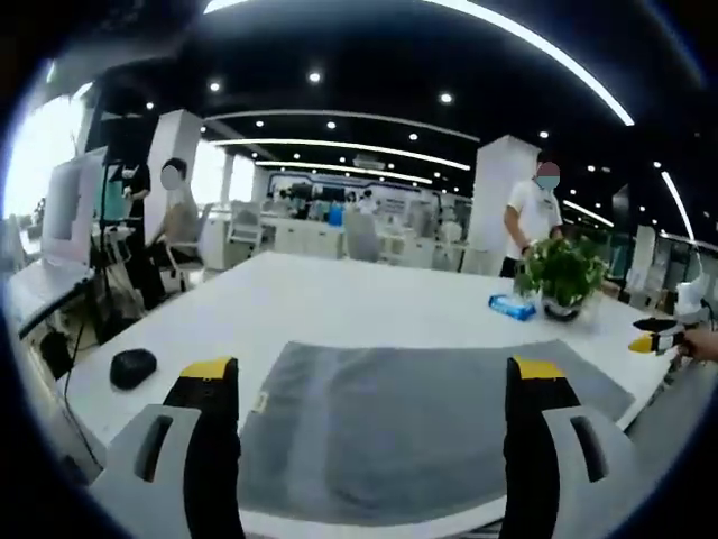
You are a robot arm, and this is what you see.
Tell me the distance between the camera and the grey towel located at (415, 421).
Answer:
26.6 cm.
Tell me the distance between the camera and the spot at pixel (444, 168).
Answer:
532.3 cm.
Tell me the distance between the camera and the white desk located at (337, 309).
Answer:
61.7 cm.
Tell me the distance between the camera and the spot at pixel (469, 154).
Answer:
475.5 cm.
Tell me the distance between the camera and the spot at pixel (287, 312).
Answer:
55.2 cm.
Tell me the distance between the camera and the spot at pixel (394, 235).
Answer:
319.5 cm.
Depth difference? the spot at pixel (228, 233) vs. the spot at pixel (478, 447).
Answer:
238.9 cm.
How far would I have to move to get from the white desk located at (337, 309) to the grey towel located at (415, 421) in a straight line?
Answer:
39.1 cm.
